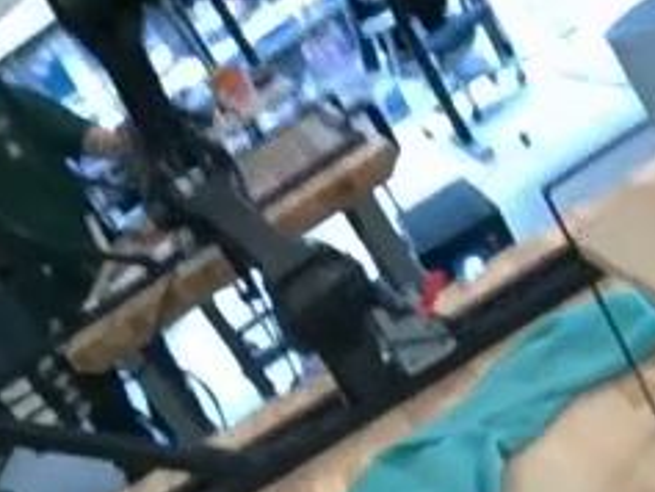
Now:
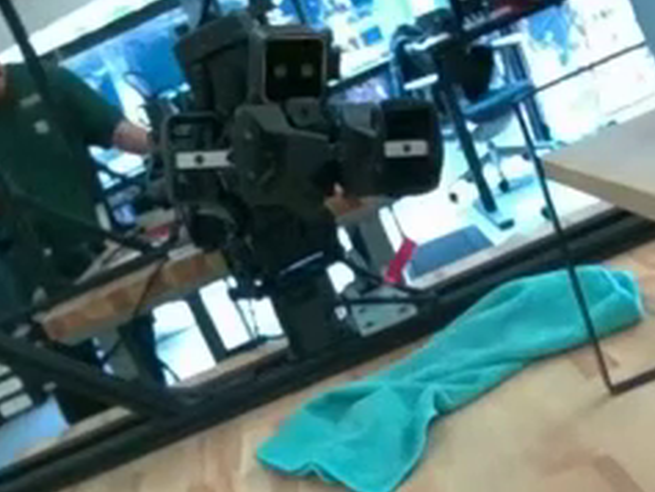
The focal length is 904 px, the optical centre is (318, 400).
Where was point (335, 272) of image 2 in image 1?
[375, 318]
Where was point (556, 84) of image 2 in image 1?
[512, 2]
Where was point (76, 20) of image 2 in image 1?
[20, 16]
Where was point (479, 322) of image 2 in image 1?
[523, 358]
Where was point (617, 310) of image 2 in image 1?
[651, 334]
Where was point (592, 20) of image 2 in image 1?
out of view
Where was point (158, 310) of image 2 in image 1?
[173, 322]
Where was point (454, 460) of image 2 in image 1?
out of view
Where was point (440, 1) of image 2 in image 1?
out of view
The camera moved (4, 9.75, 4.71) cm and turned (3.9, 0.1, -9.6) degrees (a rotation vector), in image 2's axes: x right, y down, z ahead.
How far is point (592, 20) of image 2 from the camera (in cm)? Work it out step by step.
Same point in image 1: out of view, so can't triangulate
Estimated depth ≈ 395.7 cm
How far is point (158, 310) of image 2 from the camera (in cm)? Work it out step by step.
Same point in image 1: (173, 322)
Lens distortion: small
Without the rotation = (173, 322) rotated by (-3.9, -0.1, 9.6) degrees = (182, 360)
Shift in y = 360 − 310 = 50 px
Pixels from centre = 360 − 400 = -40 px
Depth = (focal length × move down − pixels from centre × move ahead) / shift = (904 × 9.75 − (-40) × 4.71) / 50 = (8814 − (-188.4)) / 50 = 9002.4 / 50 = 180.0 cm
